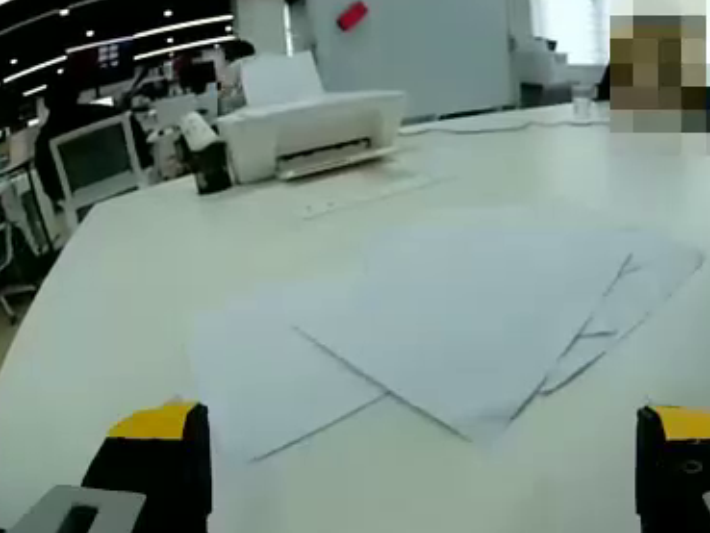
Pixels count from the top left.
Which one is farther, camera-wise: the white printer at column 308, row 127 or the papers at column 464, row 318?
My answer is the white printer.
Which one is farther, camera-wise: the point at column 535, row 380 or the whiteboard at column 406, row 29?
My answer is the whiteboard at column 406, row 29.
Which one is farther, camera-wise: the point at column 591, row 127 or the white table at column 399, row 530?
My answer is the point at column 591, row 127.
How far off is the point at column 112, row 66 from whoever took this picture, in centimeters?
Somewhere near 237.8 centimeters.
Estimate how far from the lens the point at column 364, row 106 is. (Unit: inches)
Its depth is about 33.9 inches.
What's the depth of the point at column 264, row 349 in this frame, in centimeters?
33.3 centimeters, roughly.
